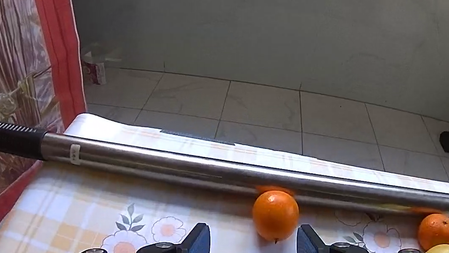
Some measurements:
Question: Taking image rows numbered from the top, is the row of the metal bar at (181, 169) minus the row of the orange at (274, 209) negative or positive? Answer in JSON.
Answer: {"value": "negative"}

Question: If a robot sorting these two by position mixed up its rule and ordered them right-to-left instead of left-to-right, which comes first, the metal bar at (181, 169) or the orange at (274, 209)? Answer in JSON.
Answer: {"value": "the orange"}

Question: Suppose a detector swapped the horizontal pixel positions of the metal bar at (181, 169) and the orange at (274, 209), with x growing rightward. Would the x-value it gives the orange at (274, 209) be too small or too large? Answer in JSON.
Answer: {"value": "too small"}

